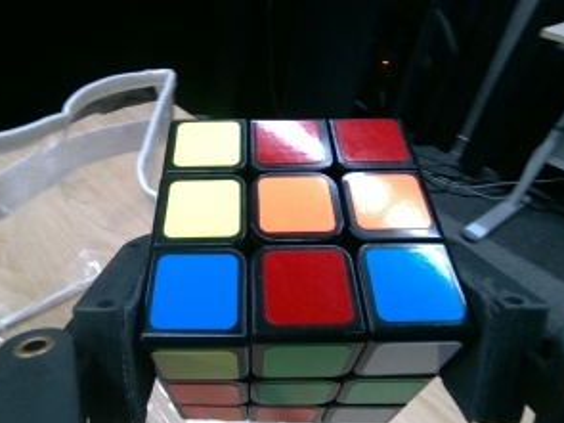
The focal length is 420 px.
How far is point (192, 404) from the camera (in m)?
0.10
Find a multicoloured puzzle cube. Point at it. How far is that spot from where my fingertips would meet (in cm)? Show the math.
Where the fingertips would meet: at (284, 261), depth ≈ 11.2 cm
Multicoloured puzzle cube: at (306, 324), depth ≈ 7.0 cm
Forward = object depth − fingertip depth = 7.0 − 11.2 = -4.2 cm
Right of the fingertips ≈ 0.0 cm
Down from the fingertips ≈ 0.7 cm
Total distance = √(forward² + right² + down²) = √((-4.2)² + 0.0² + 0.7²) = 4.3 cm
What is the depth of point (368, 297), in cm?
7.3
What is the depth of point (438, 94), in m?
1.93
